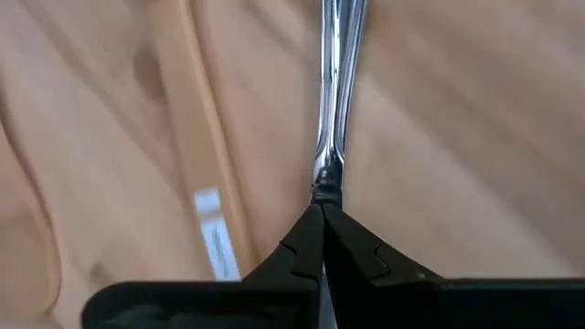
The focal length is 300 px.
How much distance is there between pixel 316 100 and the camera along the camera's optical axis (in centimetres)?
10.3

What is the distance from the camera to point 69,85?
0.428ft

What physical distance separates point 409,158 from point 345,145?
2.1 centimetres

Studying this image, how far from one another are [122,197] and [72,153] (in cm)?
3.3

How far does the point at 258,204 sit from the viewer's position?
4.47 inches

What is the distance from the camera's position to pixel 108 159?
131 mm

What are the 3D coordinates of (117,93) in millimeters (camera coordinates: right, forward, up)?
(-77, 125, 30)

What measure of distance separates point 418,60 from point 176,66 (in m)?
0.09

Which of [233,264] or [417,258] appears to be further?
[233,264]

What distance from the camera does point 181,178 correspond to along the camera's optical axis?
122mm

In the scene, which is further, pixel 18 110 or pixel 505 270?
pixel 18 110

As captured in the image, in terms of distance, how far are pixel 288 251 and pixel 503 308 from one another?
4.3 cm

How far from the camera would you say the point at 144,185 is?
0.417 feet

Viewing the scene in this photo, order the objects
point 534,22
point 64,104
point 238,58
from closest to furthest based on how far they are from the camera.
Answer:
point 534,22 → point 238,58 → point 64,104

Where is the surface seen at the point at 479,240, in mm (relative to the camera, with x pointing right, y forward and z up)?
(55, 89, -23)

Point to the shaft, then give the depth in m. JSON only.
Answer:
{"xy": [336, 83], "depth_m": 0.101}

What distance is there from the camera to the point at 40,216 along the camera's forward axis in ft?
0.47

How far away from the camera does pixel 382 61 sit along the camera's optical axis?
0.10 metres
